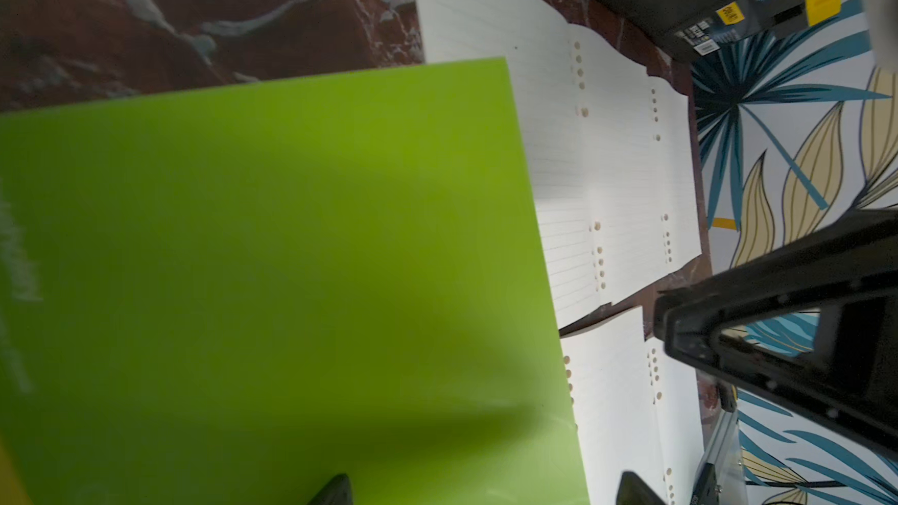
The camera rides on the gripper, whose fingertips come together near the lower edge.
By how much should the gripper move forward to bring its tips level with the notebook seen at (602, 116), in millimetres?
272 mm
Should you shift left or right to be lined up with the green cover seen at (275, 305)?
left
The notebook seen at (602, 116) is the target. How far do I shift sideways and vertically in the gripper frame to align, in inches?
4.1 in right / 3.2 in up
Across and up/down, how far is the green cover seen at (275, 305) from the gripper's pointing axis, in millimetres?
58 mm left / 42 mm up
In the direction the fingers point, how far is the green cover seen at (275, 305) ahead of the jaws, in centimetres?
2.2 cm
